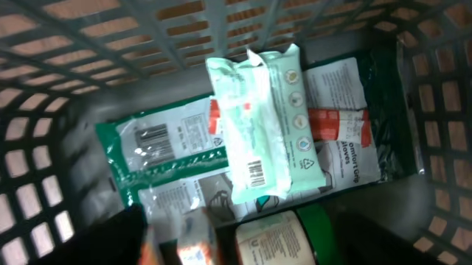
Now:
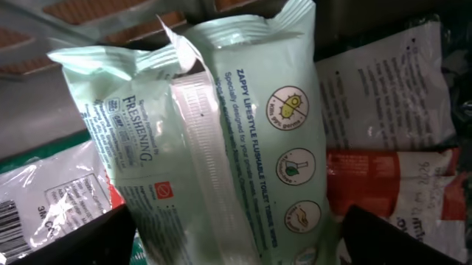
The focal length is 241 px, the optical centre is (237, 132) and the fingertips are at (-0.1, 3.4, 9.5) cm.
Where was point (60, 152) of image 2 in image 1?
[188, 103]
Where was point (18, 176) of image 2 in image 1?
[169, 112]
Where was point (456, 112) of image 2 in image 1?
[366, 96]
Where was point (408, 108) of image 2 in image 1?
[343, 92]
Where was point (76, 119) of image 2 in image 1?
[196, 90]
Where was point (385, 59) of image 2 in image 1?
[333, 71]
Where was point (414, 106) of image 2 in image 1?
[346, 92]
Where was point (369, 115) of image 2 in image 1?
[327, 94]
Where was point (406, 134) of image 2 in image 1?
[344, 104]
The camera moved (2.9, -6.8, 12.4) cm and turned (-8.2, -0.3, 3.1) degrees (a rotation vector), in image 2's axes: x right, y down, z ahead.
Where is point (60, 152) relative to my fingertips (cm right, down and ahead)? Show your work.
Match in image 1: (188, 103)
Lens distortion: small
With the camera's turn undone = (188, 103) rotated by (8.2, 0.3, -3.1) degrees = (186, 70)
Shift in x = 186 - 60 = 126 px
Pixels from centre = 186 - 237 = -51 px
Depth = (focal length * move right - pixels from centre * move ahead) / shift = (241 * 2.9 - (-51) * 12.4) / 126 = (698.9 - (-632.4)) / 126 = 1331.3 / 126 = 10.6 cm
Right of the camera = (x - centre x) * depth / focal length = (60 - 237) * 10.6 / 241 = -7.8 cm
Down from the camera = (y - centre y) * depth / focal length = (152 - 132) * 10.6 / 241 = 0.9 cm
Offset = (right, down, depth) - fingertips = (-7.8, 0.9, 10.6) - (-0.1, 3.4, 9.5) = (-7.7, -2.5, 1.1) cm
Between the fingers? no
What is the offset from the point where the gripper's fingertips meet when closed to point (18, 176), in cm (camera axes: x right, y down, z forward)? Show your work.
Match in image 1: (169, 112)
Lens distortion: small
With the camera's turn undone = (169, 112) rotated by (8.2, 0.3, -3.1) degrees = (167, 80)
Shift in x = 167 - 18 = 149 px
Pixels from centre = 167 - 237 = -70 px
Depth = (focal length * move right - pixels from centre * move ahead) / shift = (241 * 2.9 - (-70) * 12.4) / 149 = (698.9 - (-868)) / 149 = 1566.9 / 149 = 10.5 cm
Right of the camera ~ -9.7 cm
Down from the camera ~ 1.9 cm
Offset = (right, down, depth) - fingertips = (-9.7, 1.9, 10.5) - (-0.1, 3.4, 9.5) = (-9.6, -1.5, 1.0) cm
Between the fingers? no
